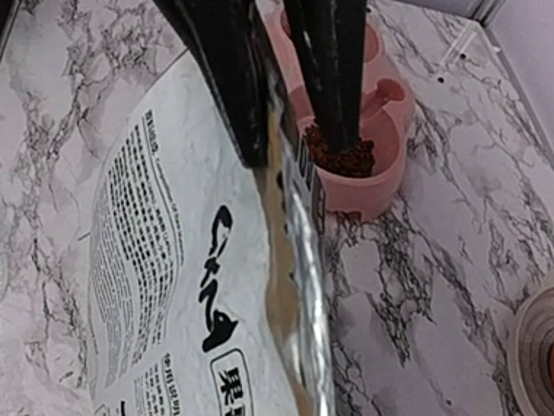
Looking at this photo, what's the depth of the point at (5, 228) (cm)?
The point at (5, 228) sits 39.1 cm from the camera.
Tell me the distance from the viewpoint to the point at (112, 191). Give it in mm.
From the lens, the point at (112, 191) is about 213 mm away.
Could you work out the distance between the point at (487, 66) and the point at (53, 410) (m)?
A string stretched from the point at (487, 66) to the point at (53, 410) would measure 0.725 m.
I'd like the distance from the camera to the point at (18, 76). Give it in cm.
Seen from the camera, the point at (18, 76) lies at a depth of 47.9 cm.
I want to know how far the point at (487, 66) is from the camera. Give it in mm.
The estimated depth of the point at (487, 66) from the camera is 713 mm.
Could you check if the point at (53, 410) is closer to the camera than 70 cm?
yes
